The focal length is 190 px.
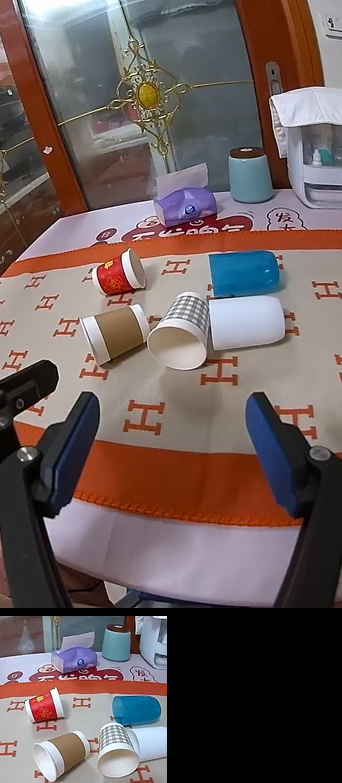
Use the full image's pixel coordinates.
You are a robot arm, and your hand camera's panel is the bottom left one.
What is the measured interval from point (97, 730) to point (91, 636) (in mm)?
359

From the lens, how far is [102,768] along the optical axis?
30.7 centimetres

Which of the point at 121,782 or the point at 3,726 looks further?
the point at 3,726

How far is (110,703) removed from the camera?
1.627 ft

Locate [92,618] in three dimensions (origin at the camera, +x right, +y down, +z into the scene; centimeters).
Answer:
(3.8, -36.4, 77.4)

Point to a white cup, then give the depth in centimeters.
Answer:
[154, 742], 32.1 centimeters

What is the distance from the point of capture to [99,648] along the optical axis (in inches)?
33.85

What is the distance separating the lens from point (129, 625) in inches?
30.36

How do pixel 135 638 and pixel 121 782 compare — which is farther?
pixel 135 638

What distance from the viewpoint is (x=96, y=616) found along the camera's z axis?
77.1cm

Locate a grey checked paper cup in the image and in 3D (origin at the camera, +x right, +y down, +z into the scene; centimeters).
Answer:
[116, 751], at (5.2, 8.1, 28.7)

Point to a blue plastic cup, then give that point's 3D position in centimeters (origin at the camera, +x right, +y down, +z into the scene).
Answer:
(136, 709), at (11.4, 1.9, 39.8)

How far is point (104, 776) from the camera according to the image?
1.032 feet

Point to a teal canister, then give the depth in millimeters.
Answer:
(116, 642), 684 millimeters

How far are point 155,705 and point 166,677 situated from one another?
298 millimetres

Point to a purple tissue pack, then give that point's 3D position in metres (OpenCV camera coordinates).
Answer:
(74, 659), at (-0.029, -0.135, 0.625)

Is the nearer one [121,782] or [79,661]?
[121,782]

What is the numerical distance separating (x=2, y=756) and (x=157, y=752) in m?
0.306

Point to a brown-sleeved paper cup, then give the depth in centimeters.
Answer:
(60, 754), 28.1 centimeters

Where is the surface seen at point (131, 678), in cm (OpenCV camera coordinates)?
(15.9, -7.5, 62.2)

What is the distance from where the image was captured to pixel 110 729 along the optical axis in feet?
1.111

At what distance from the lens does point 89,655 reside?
0.645m

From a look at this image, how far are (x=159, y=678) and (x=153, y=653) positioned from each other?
10.7 cm
